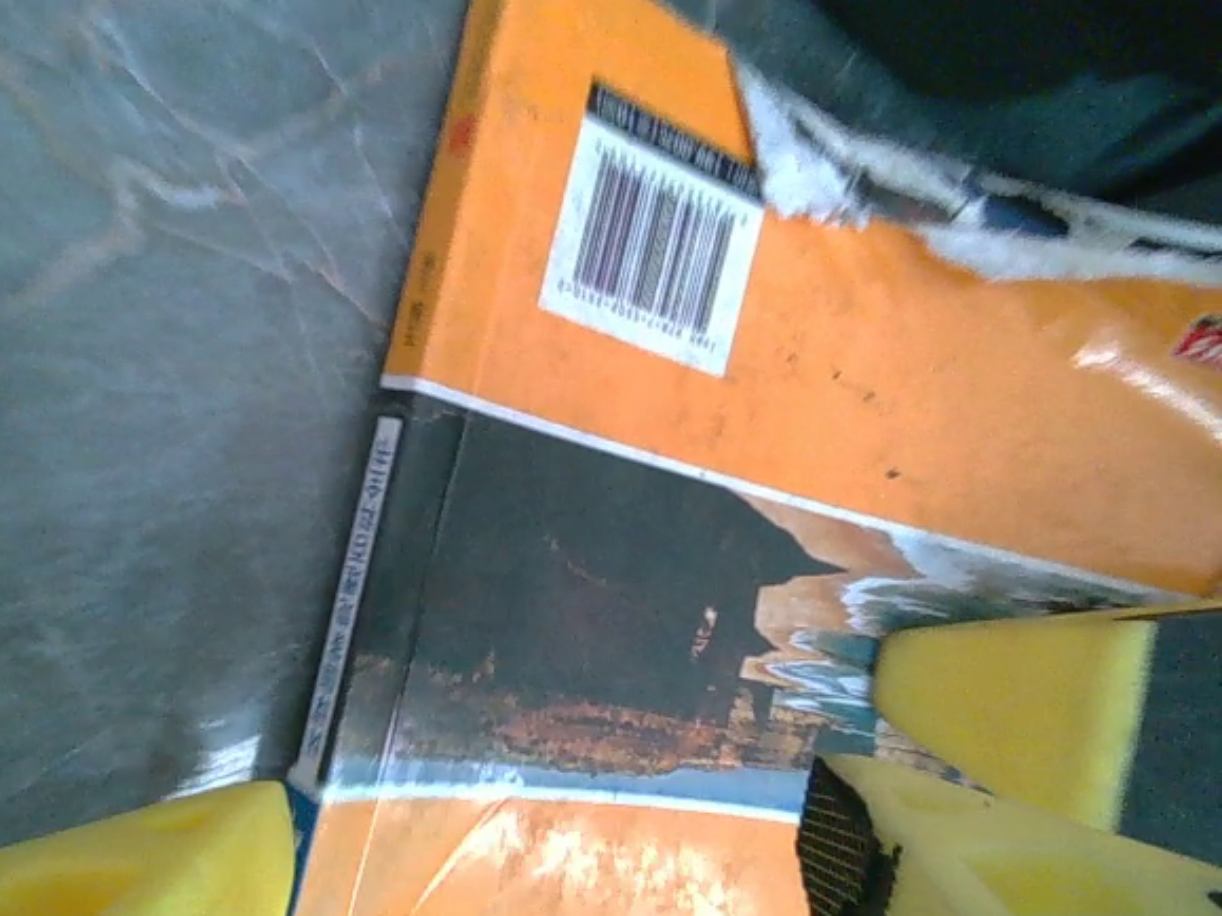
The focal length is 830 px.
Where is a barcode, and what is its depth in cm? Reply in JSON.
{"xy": [657, 237], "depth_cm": 11.6}
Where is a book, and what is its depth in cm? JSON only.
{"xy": [703, 440], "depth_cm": 12.3}
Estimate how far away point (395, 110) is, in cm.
10.9
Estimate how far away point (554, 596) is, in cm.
11.4
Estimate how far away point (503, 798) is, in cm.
11.3
